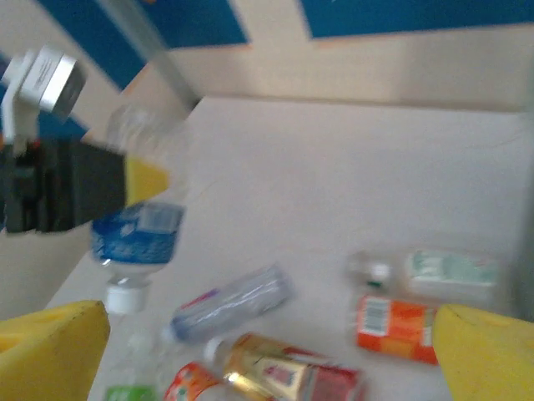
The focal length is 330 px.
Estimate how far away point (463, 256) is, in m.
0.326
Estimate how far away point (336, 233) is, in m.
0.461
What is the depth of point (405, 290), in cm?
34.6
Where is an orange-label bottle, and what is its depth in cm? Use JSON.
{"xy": [392, 326], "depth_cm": 31.4}
